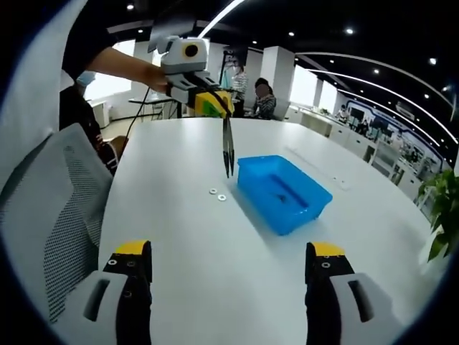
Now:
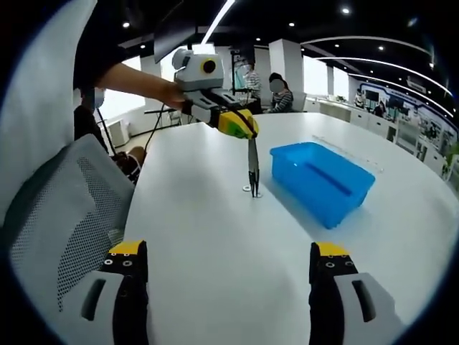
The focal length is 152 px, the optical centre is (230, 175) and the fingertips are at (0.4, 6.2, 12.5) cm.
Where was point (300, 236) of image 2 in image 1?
[256, 242]
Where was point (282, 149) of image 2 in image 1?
[248, 160]
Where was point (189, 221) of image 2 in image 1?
[161, 217]
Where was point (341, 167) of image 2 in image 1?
[302, 182]
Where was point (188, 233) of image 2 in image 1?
[160, 228]
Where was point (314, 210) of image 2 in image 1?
[270, 219]
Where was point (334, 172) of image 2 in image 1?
[296, 186]
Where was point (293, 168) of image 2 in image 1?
[256, 179]
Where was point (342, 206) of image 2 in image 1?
[296, 217]
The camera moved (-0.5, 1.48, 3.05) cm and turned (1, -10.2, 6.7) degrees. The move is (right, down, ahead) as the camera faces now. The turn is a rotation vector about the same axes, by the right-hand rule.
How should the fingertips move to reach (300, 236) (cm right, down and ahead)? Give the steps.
Same point in image 1: (256, 242)
Lens distortion: too large to triangulate
Estimated depth ≈ 16.5 cm
Right of the camera ≈ 8.8 cm
Down from the camera ≈ 7.6 cm
Offset = (right, down, depth) - fingertips = (8.8, 7.6, 16.5) - (0.4, 6.2, 12.5) = (8.4, 1.4, 4.0) cm
Is that point where the fingertips would close? no
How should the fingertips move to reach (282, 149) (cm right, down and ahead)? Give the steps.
Same point in image 1: (248, 160)
Lens distortion: small
Corrected for the turn = (248, 160) rotated by (-1, 10.2, -6.7) degrees = (274, 158)
Disparity in y = 158 - 149 = 9 px, too small to triangulate
Estimated depth ≈ 26.9 cm
Right of the camera ≈ 9.7 cm
Down from the camera ≈ -4.8 cm
Offset = (right, down, depth) - fingertips = (9.7, -4.8, 26.9) - (0.4, 6.2, 12.5) = (9.3, -11.0, 14.4) cm
Is that point where the fingertips would close? no
